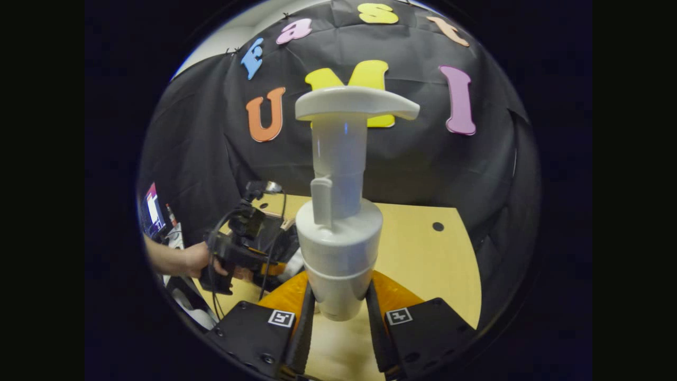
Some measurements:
which farther the spot at (403, 227) vs the pump bottle near (338, 233): the spot at (403, 227)
relative depth the spot at (401, 188) wrt the spot at (398, 93): 21.0 centimetres
the spot at (228, 129) z-depth: 81.4 centimetres
